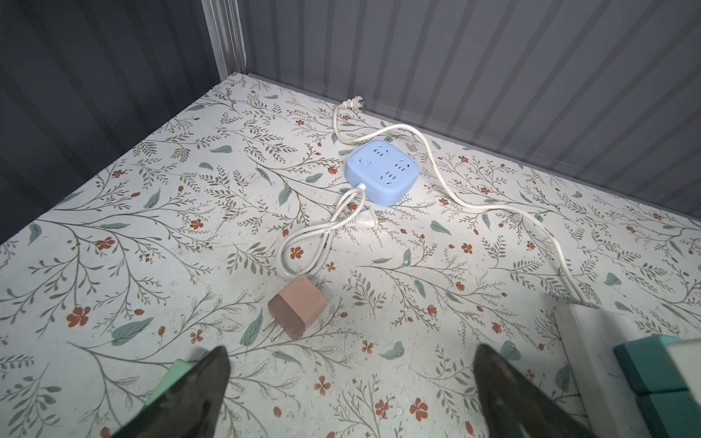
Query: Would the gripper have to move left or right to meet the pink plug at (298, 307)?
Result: The answer is left.
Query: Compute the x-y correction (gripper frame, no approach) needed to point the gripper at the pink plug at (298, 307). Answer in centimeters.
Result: Move the gripper 4.9 cm to the left and 9.3 cm down.
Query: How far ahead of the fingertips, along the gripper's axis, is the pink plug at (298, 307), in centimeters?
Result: 11.9 cm along the approach axis.
